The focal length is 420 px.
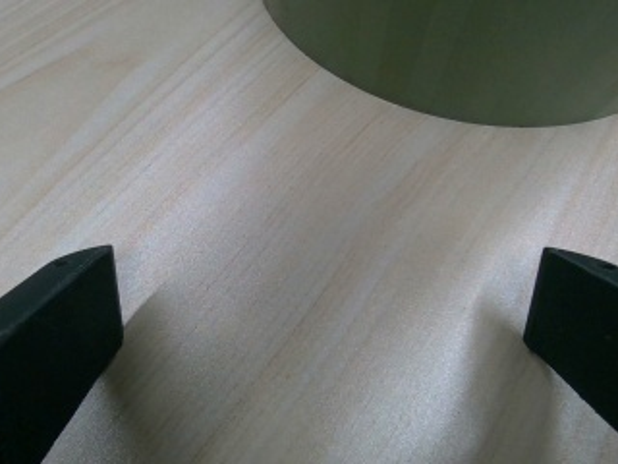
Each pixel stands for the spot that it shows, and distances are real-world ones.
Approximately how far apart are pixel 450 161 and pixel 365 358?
61 mm

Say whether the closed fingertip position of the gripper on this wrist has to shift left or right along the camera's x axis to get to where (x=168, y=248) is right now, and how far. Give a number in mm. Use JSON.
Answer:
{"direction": "left", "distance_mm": 39}

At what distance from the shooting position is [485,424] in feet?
0.294

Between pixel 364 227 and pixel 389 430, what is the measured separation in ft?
0.156

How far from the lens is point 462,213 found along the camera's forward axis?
0.113 m

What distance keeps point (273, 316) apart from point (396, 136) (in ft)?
0.209

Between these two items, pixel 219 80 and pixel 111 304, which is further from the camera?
pixel 219 80

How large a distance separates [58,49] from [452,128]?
0.425ft

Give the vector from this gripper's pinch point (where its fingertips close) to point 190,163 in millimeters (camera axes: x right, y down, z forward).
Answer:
(-37, -26, 2)

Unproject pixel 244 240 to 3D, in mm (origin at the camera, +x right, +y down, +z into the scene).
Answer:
(-16, 2, 105)

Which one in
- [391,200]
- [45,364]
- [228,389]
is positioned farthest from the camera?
[391,200]

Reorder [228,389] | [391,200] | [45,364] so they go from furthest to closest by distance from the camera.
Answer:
[391,200]
[228,389]
[45,364]

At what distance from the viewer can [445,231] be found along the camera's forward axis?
0.110 meters

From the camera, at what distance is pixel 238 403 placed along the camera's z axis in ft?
0.289

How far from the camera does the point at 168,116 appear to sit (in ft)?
0.401

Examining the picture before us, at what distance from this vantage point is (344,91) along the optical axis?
130 millimetres

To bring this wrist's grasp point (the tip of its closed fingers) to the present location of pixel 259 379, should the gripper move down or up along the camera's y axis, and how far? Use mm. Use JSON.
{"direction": "down", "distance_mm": 26}

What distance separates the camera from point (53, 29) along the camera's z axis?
0.451ft

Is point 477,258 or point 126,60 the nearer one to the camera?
point 477,258

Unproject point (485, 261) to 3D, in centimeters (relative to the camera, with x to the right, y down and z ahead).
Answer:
(4.4, 0.7, 10.7)

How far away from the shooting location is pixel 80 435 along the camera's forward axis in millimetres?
83

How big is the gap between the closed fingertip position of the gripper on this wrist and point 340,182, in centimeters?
2.0

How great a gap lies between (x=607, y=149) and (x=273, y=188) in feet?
0.319

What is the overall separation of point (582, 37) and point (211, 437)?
4.71 inches

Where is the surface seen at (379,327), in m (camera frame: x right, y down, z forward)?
(0.016, 0.022, 0.097)

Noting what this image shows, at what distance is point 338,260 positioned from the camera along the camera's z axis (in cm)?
10.5

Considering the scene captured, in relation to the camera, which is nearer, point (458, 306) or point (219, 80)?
point (458, 306)
